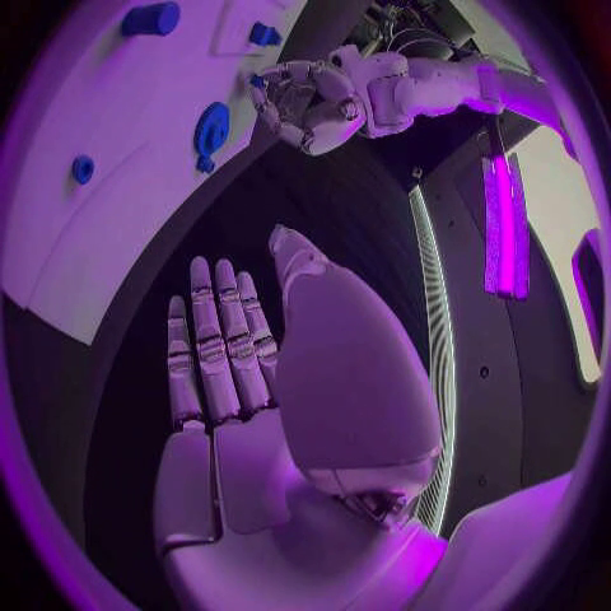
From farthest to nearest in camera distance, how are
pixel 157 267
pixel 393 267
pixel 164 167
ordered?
pixel 393 267 > pixel 157 267 > pixel 164 167

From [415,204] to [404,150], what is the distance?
774mm

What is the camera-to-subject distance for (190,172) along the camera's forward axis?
6.84 inches

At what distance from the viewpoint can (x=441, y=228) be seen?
6.035 feet

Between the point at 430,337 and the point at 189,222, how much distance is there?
2.168 m

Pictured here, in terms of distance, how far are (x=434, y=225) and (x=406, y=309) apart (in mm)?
1492

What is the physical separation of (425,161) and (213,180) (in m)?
3.446

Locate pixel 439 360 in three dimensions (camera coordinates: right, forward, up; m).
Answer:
(1.448, 1.410, -0.464)

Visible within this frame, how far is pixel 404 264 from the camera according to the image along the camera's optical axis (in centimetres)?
161.6

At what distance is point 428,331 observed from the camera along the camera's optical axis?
1.623 m

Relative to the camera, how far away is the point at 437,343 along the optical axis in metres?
1.510

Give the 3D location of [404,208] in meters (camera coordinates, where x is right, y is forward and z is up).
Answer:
(1.599, 2.215, 1.202)

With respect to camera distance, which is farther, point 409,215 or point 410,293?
point 409,215

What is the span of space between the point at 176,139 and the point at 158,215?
3.04 inches

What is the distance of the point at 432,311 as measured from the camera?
169.9cm

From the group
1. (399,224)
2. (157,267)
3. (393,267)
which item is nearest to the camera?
(157,267)

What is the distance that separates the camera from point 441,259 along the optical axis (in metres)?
1.756

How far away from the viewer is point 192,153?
155 millimetres

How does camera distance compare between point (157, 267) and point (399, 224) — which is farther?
point (399, 224)

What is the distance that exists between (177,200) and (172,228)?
53 mm

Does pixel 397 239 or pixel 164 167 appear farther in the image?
pixel 397 239

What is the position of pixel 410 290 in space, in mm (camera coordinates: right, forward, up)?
(1122, 1546, 117)

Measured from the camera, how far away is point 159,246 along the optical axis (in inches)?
7.88
